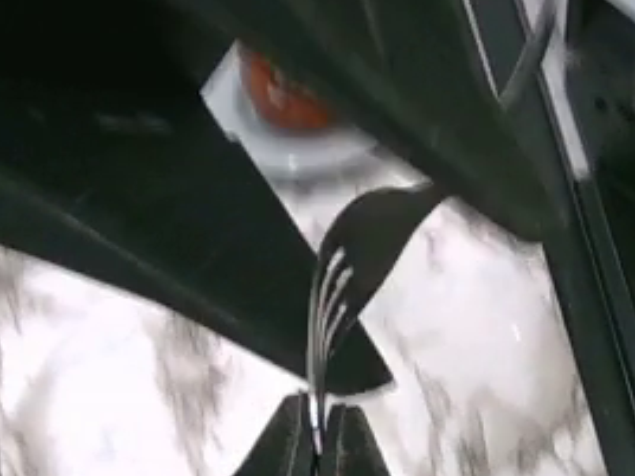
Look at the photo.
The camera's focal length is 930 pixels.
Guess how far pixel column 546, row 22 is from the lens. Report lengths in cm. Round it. Its depth is about 63 centimeters.
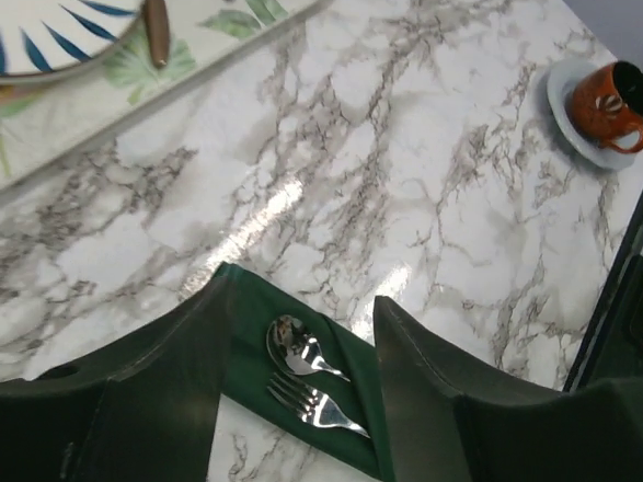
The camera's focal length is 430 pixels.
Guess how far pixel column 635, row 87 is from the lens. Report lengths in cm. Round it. Its depth is about 48 centimeters.
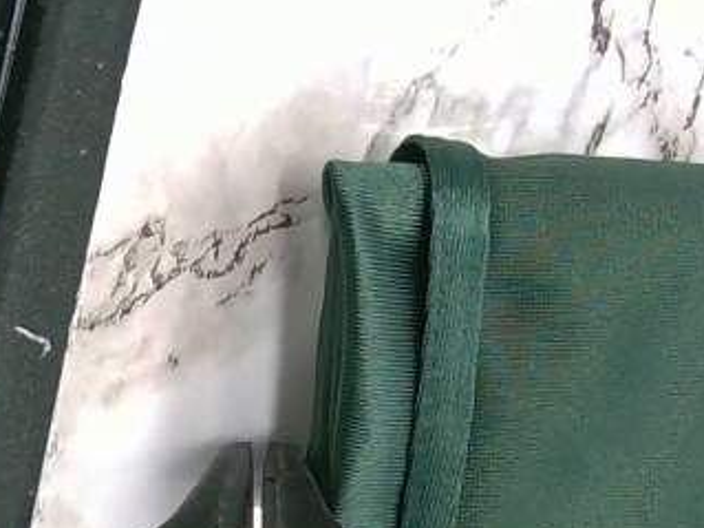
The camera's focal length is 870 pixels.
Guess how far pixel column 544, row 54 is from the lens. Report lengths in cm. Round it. Its depth is about 14 centimeters.
